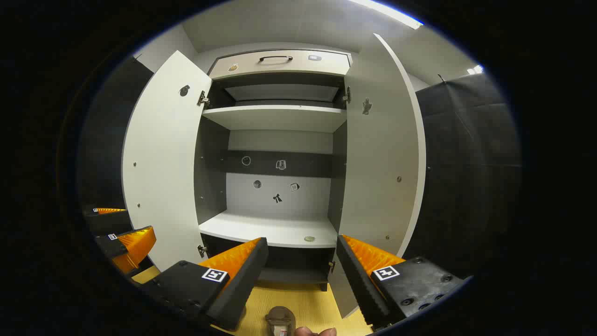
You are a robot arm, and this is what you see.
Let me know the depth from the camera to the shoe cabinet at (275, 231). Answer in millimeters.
About 482 mm.

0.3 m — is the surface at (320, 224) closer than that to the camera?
No.

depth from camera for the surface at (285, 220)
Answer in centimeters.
About 60.5 cm.

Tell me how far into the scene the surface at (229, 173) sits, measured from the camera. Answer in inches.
About 26.4 in.

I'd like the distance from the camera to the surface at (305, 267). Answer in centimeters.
About 48.4 cm.

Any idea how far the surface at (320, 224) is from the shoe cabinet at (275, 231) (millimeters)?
About 191 mm.

